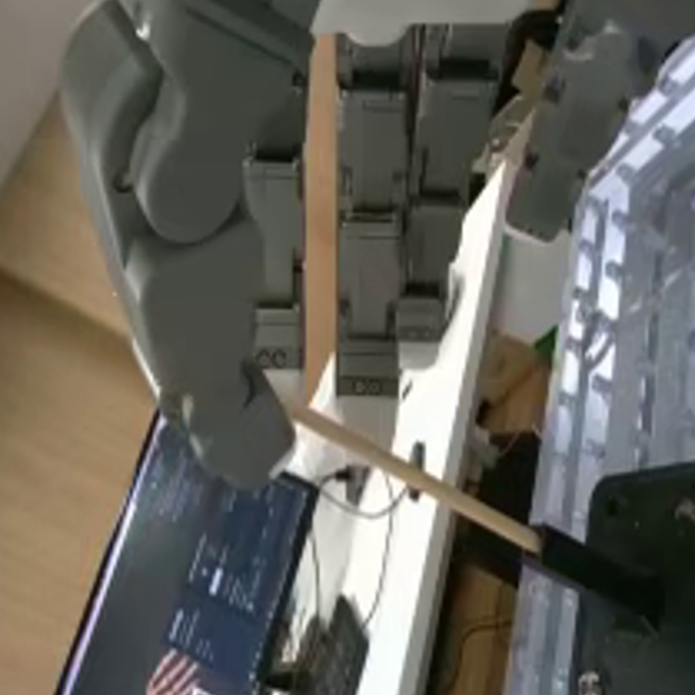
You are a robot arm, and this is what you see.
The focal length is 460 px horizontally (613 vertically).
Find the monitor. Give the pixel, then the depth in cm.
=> (201,580), 80 centimeters
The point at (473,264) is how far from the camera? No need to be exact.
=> 66 centimeters.
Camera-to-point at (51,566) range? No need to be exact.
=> 221 centimeters.
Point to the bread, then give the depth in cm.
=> No bread in view, so I can't say.
